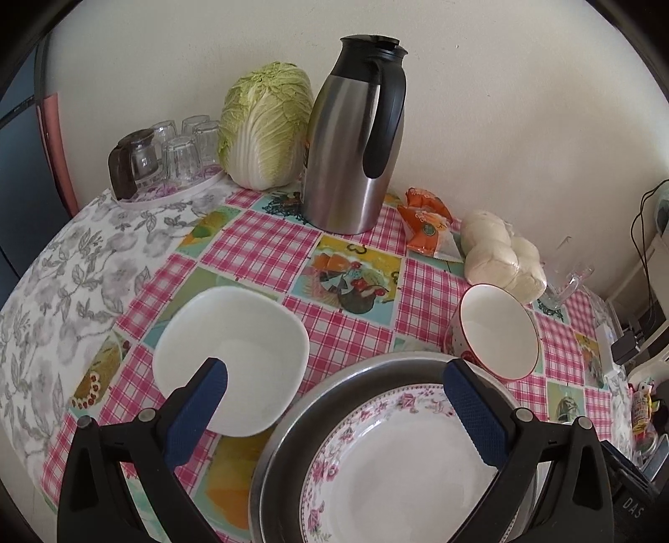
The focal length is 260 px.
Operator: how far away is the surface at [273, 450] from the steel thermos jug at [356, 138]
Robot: 30.8cm.
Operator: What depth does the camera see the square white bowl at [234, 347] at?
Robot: 22.6cm.
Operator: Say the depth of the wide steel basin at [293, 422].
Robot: 14.5cm.
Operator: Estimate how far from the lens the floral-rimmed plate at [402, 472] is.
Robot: 15.6cm.
